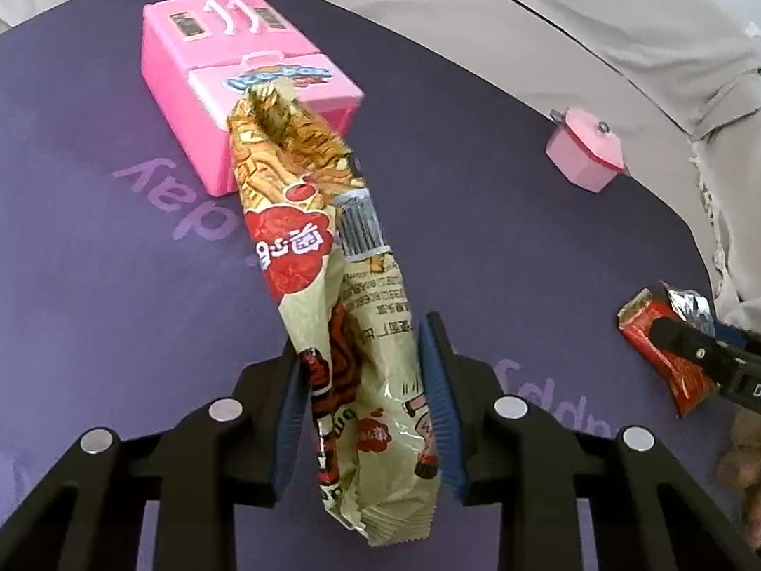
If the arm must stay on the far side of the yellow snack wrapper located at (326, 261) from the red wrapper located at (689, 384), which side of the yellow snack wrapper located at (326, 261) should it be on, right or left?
Left

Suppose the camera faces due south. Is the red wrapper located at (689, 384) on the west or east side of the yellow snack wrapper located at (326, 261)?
West

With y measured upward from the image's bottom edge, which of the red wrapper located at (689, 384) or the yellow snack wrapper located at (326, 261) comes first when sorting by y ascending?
The red wrapper

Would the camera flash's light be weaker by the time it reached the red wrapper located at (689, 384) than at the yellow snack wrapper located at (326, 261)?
Yes

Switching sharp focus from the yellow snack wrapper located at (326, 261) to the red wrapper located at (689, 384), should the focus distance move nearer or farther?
Farther

